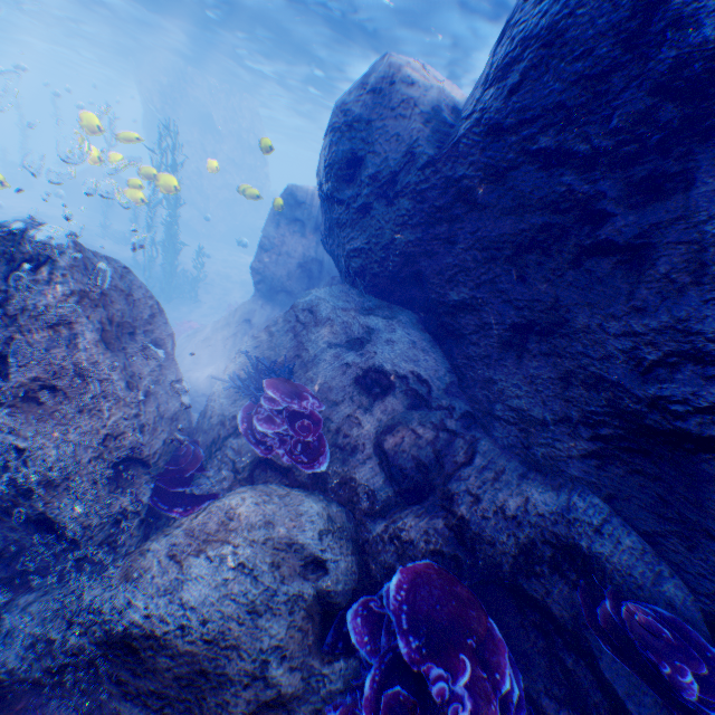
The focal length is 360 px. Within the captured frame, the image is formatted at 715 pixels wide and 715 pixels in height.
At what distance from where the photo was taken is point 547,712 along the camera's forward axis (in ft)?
10.2

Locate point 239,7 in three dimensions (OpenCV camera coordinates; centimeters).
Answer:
(-513, -1525, 1556)

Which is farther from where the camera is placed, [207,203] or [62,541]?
[207,203]

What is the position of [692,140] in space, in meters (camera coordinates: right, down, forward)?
(2.83, -1.84, 3.02)

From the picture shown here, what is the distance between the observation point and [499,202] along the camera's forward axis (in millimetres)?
4148

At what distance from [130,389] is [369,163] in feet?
15.5

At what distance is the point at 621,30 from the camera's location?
2.97 m

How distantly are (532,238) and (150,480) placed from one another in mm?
5169

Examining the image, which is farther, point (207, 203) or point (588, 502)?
point (207, 203)

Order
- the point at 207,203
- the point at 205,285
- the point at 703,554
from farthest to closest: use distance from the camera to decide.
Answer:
1. the point at 207,203
2. the point at 205,285
3. the point at 703,554

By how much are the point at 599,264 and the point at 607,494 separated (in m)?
2.19

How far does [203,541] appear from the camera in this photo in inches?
119

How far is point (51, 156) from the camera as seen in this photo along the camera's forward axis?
2844 inches

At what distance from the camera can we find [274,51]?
19562 mm

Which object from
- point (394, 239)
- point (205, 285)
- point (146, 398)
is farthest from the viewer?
point (205, 285)

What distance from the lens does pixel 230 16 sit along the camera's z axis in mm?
16688

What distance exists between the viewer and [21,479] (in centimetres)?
311

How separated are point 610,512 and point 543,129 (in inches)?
149

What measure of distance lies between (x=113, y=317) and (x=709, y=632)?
6164 millimetres

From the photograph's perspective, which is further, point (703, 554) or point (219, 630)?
point (703, 554)

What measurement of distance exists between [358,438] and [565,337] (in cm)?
269

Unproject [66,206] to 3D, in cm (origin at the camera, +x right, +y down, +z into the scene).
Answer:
(-2521, -1311, 3097)

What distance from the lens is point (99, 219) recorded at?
29547mm
